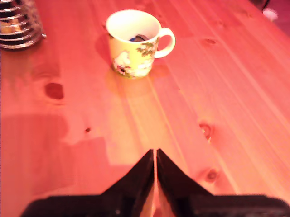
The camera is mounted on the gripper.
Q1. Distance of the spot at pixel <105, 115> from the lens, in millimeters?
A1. 302mm

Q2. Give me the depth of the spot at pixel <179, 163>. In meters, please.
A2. 0.270m

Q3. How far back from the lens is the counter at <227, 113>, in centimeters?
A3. 32.7cm

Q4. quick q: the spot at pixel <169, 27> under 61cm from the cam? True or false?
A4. True

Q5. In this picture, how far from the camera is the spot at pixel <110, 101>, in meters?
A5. 0.317m

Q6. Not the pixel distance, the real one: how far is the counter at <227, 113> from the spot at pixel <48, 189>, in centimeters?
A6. 27.1cm

